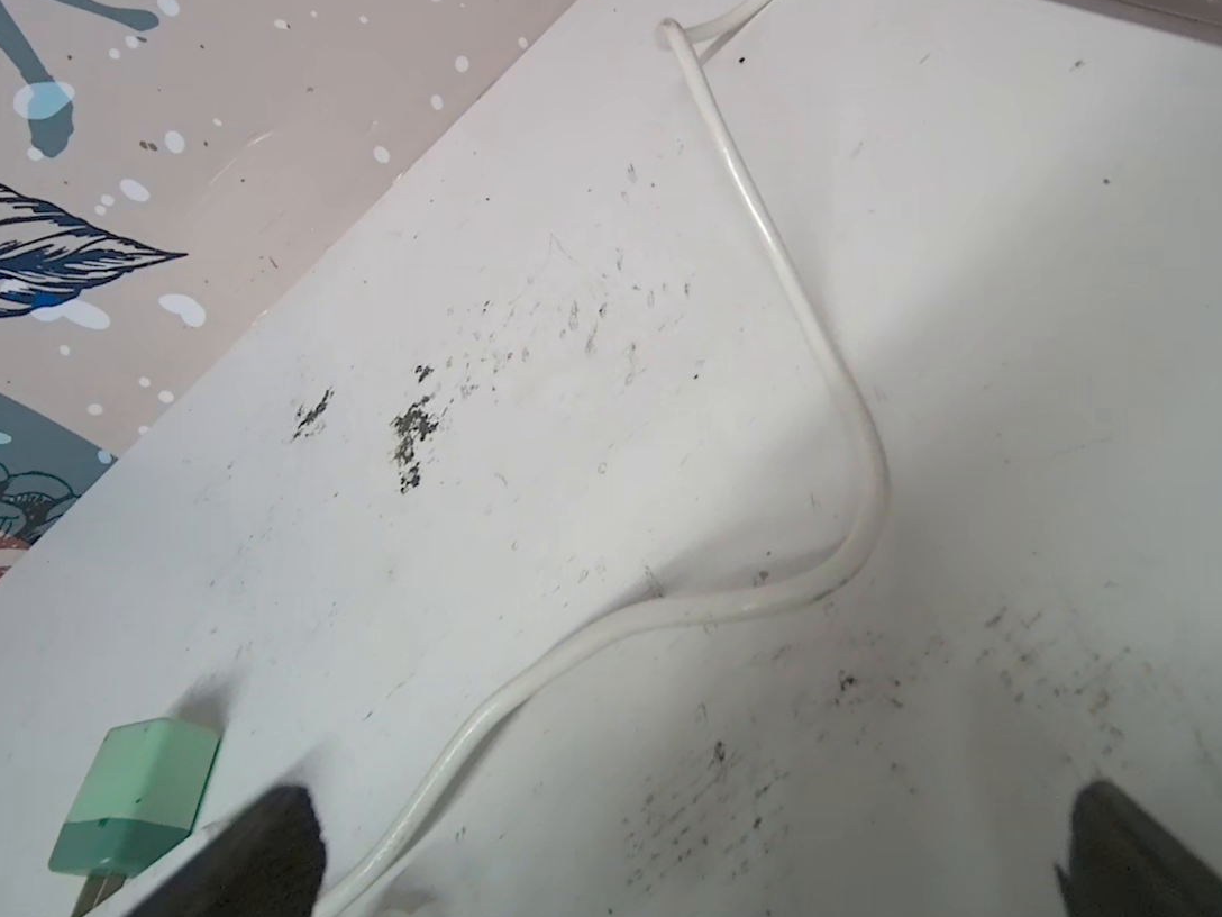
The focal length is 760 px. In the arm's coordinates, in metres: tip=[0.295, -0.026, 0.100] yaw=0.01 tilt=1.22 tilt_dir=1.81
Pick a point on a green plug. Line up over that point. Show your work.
Green plug: at (146, 780)
Where the gripper would land: (915, 901)
Gap right in the picture ≈ -0.260 m
Gap up in the picture ≈ 0.049 m
Picture right, in the arm's axes = (cos(yaw), sin(yaw)) = (cos(0.01), sin(0.01)) = (1.000, 0.010)
Picture up, in the arm's axes = (-sin(yaw), cos(yaw)) = (-0.010, 1.000)
Move = gap right * picture right + gap up * picture up = -0.260 * (1.000, 0.010) + 0.049 * (-0.010, 1.000) = (-0.260, 0.046) m
Goal = tip + move = (0.295, -0.026) + (-0.260, 0.046) = (0.035, 0.020) m
Distance to move = sqrt((-0.260)^2 + 0.046^2) = 0.264 m
Lined up before moving (within 0.02 m)? 0.264 >= 0.02, so no
